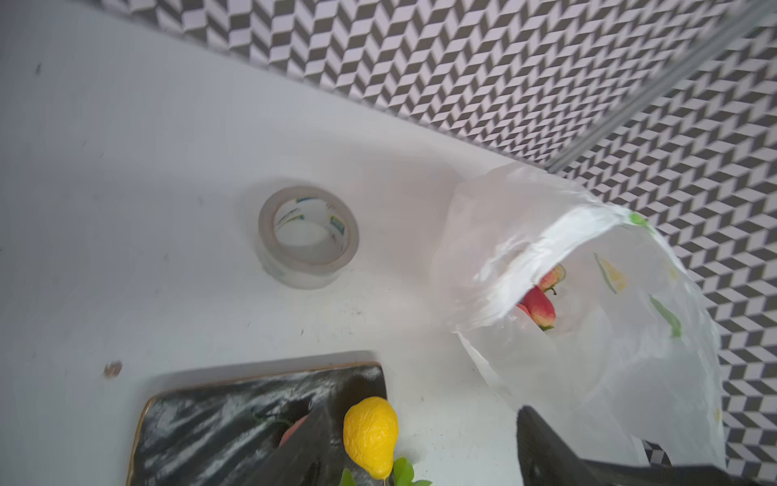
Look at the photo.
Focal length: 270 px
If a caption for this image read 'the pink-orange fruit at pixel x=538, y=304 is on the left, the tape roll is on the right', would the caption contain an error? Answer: yes
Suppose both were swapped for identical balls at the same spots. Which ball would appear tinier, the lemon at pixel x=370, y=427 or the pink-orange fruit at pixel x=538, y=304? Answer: the pink-orange fruit
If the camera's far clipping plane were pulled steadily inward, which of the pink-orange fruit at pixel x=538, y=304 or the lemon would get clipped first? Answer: the pink-orange fruit
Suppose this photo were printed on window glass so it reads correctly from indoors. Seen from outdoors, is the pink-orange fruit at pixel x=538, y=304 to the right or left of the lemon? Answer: left
